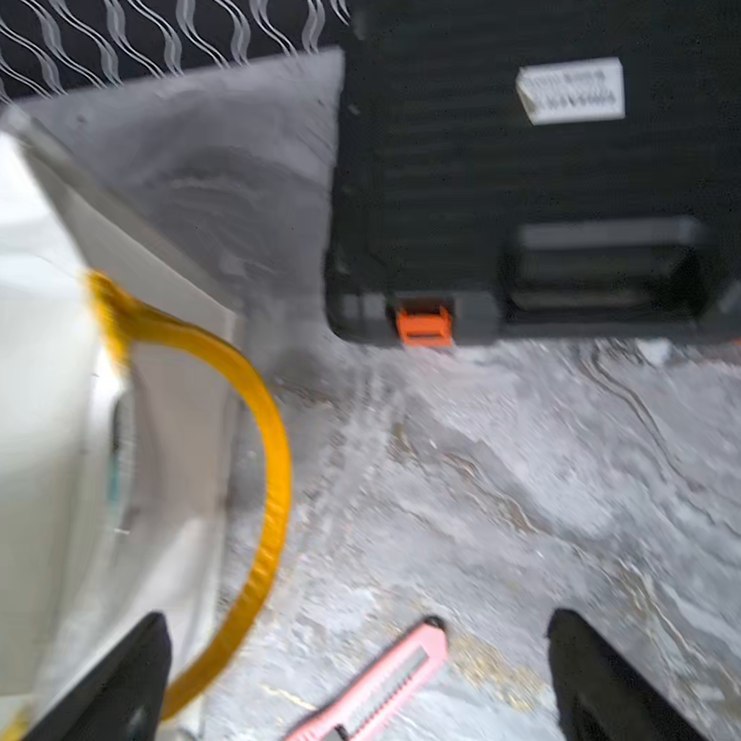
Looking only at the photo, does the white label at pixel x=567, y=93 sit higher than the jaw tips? yes
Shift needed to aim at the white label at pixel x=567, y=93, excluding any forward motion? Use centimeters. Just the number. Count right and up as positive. (14.0, 10.8)
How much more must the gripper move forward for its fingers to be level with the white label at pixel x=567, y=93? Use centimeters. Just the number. 31.9
